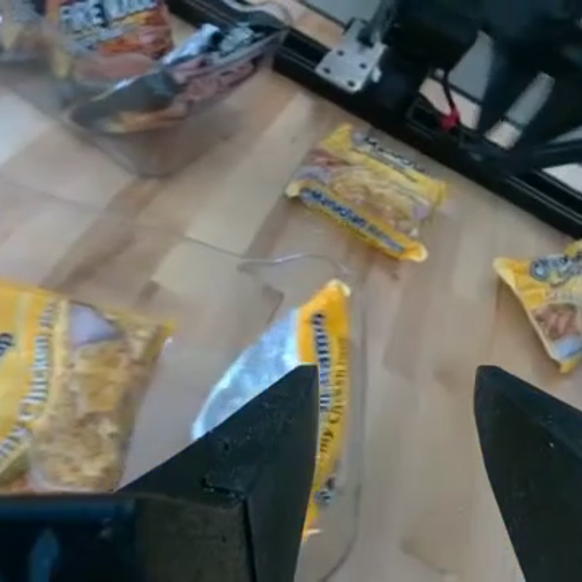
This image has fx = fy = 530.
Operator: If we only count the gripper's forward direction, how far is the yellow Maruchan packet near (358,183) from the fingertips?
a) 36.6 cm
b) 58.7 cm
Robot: a
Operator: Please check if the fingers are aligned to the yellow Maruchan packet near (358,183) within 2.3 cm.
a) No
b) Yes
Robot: b
